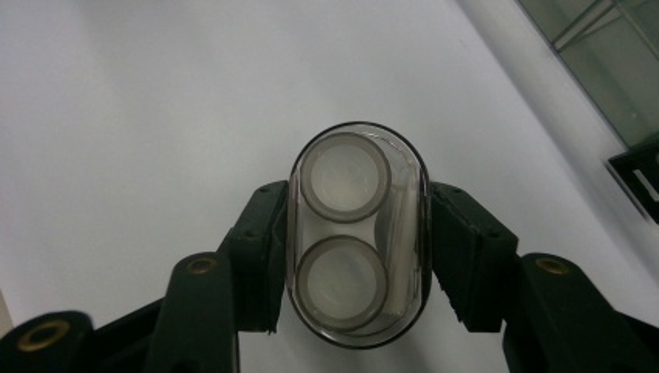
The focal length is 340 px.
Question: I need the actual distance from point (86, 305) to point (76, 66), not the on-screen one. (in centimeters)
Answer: Approximately 9.6 centimeters

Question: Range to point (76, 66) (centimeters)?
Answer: Approximately 13.8 centimeters

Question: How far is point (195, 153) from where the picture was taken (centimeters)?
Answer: Approximately 13.1 centimeters

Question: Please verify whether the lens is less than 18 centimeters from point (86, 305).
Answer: Yes

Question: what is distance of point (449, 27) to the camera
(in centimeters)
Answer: Approximately 13.6 centimeters

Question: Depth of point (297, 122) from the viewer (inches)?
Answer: Approximately 5.2 inches

